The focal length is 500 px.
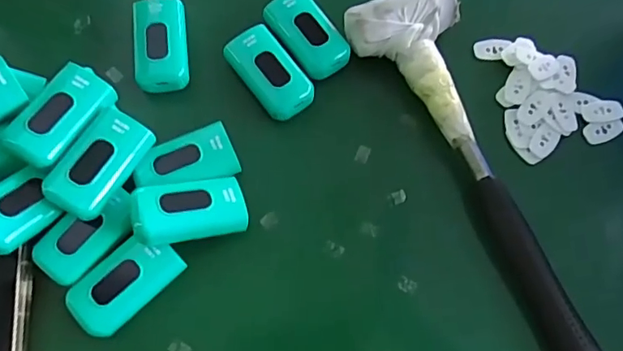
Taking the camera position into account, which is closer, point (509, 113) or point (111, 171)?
point (111, 171)

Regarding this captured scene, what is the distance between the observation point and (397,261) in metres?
0.325

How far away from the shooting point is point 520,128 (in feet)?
1.173

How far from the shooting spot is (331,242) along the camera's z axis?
333mm

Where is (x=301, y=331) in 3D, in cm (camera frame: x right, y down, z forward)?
(-0.7, 10.2, 32.7)

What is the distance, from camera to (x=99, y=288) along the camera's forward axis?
0.960 feet

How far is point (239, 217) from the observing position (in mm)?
309

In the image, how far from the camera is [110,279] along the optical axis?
0.967ft

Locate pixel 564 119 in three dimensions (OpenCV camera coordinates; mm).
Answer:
(182, -41, 361)

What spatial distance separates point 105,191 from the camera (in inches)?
11.75

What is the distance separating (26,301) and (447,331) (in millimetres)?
257

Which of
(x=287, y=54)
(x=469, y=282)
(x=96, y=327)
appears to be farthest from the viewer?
(x=287, y=54)

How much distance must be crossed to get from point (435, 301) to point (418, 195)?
7.0 centimetres

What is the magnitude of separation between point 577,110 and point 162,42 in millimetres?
300

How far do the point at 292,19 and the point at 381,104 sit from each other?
0.088 metres

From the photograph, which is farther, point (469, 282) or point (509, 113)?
point (509, 113)

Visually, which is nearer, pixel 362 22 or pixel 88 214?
pixel 88 214

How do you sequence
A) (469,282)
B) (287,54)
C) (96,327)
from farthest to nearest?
(287,54) → (469,282) → (96,327)

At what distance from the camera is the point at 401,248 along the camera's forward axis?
12.92 inches

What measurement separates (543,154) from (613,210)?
0.263 meters

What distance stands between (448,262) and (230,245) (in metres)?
0.143

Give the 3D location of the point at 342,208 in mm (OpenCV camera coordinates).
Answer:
(21, 22, 338)

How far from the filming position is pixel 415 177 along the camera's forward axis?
1.128 feet
